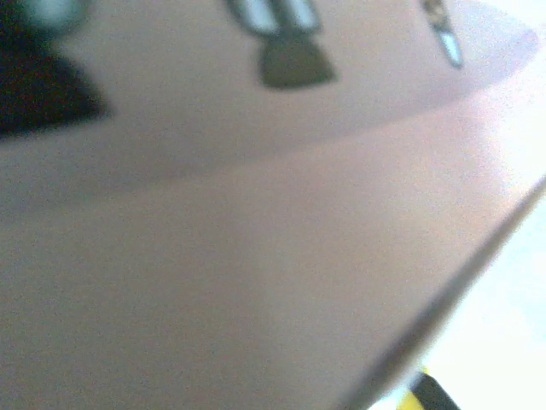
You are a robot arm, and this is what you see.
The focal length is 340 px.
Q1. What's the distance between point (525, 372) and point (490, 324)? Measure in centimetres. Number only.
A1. 4.9

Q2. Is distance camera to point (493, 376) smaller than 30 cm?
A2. yes

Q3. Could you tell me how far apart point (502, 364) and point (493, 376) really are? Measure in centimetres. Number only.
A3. 1.5

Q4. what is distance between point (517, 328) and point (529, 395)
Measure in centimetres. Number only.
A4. 4.0

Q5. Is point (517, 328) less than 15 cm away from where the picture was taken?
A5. no

